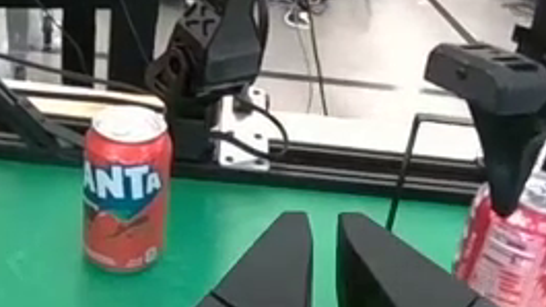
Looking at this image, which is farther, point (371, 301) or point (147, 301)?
point (147, 301)

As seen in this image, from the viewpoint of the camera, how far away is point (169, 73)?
64.4 cm

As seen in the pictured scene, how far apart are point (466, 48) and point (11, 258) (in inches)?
15.10

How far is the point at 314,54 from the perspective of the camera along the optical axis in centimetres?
322.9

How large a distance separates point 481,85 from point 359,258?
26.1 centimetres

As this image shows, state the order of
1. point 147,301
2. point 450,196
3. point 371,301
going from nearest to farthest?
1. point 371,301
2. point 147,301
3. point 450,196

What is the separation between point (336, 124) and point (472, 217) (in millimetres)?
414

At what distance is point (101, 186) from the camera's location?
495mm

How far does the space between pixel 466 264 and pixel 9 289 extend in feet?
1.081

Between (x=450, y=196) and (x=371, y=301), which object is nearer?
(x=371, y=301)

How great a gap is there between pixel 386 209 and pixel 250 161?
0.145 meters

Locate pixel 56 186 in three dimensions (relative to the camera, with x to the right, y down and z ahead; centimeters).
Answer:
(-20.1, 3.0, 62.1)

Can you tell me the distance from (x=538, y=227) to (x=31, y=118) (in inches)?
18.11

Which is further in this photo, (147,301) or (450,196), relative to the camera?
(450,196)

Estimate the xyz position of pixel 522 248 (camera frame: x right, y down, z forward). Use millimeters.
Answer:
(145, 55, 395)

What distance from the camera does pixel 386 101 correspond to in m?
2.915

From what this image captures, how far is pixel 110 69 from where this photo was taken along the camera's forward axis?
3.729 ft

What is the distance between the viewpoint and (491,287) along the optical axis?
415 millimetres

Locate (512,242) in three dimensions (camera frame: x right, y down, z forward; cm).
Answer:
(13.9, 5.1, 39.7)

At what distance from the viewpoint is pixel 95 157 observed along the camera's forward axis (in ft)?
1.596

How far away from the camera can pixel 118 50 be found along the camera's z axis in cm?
111.4

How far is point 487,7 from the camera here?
4.426 metres

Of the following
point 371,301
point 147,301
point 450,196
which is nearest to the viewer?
point 371,301
